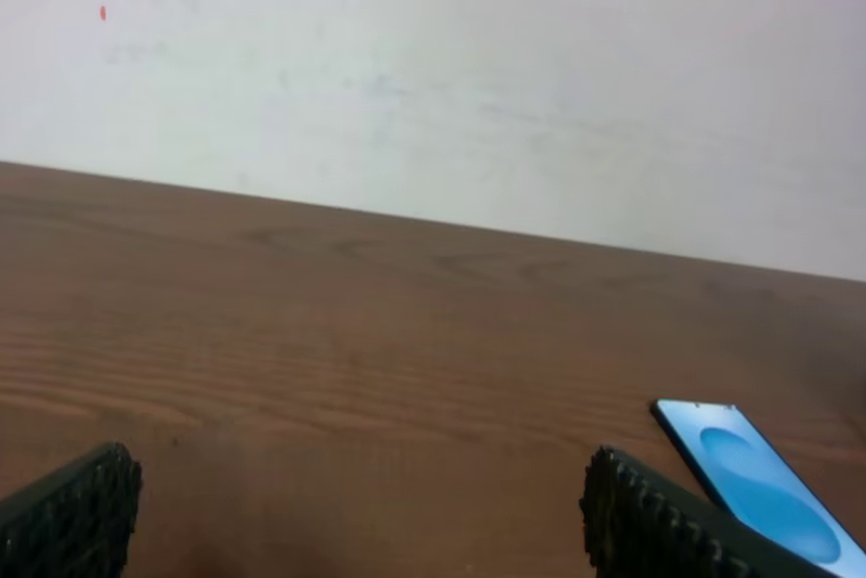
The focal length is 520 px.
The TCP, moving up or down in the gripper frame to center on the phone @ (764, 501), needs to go 8 in down.
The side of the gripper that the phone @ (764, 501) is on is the right.
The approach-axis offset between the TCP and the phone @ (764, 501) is 7 in.
